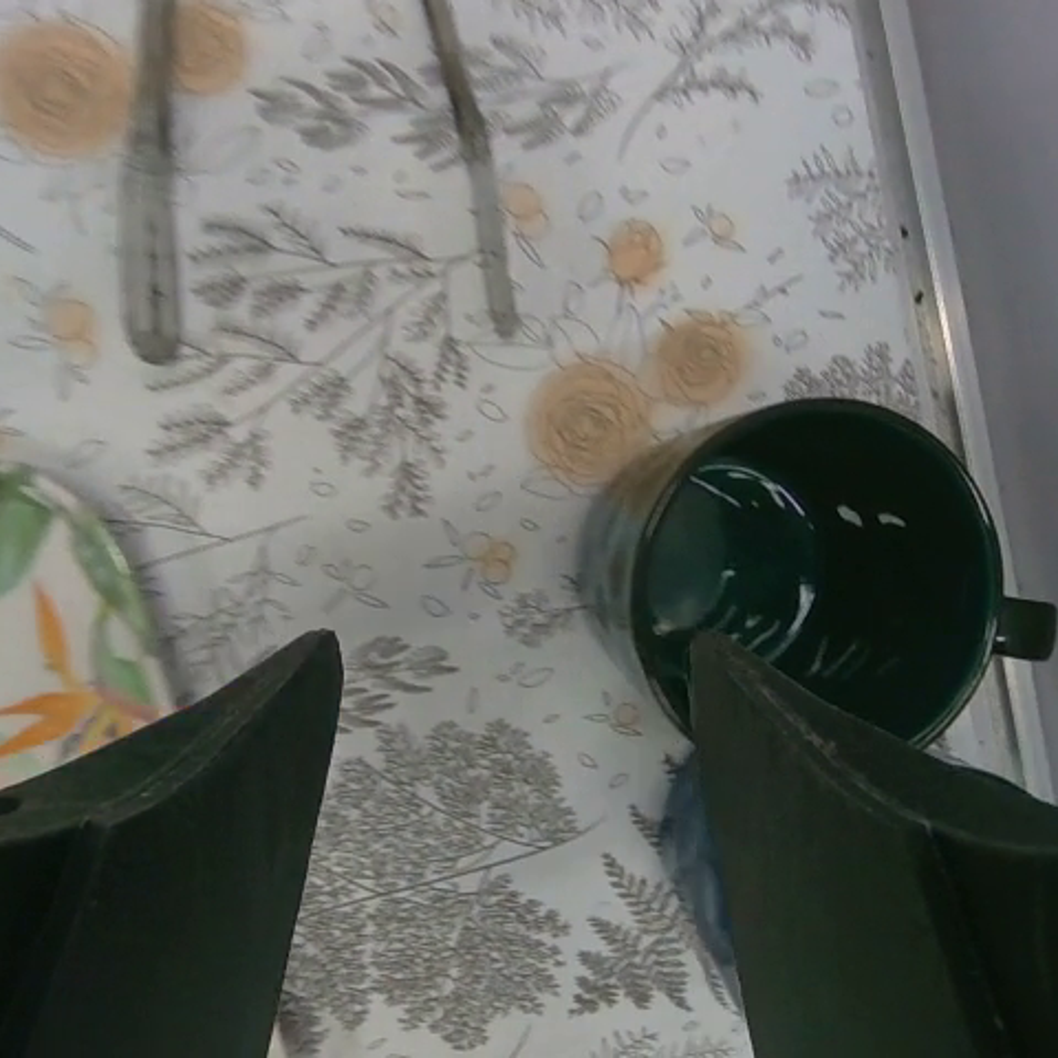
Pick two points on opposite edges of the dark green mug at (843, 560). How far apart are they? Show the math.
True size ~ 8.7 cm
Edge pixels: (650, 685), (971, 479)
Apparent size = sqrt((971 - 650)**2 + (685 - 479)**2) = 381 px
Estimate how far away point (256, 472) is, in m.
0.259
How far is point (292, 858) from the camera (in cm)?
11.7
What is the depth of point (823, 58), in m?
0.277
